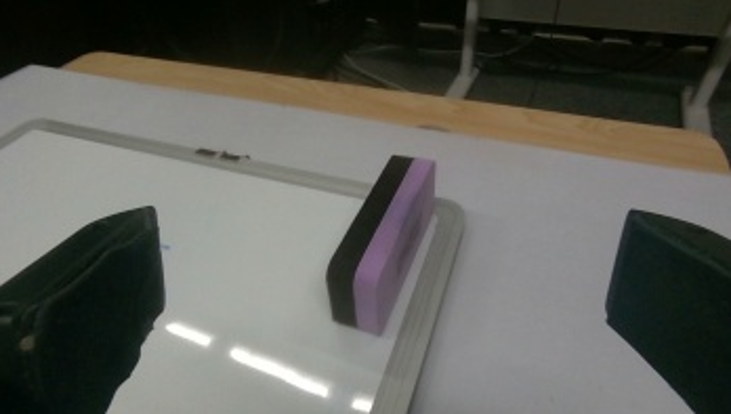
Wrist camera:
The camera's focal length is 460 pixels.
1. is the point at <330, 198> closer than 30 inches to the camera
yes
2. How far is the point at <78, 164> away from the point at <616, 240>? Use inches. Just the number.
17.1
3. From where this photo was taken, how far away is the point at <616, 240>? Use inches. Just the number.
12.6
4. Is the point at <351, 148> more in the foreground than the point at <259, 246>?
no
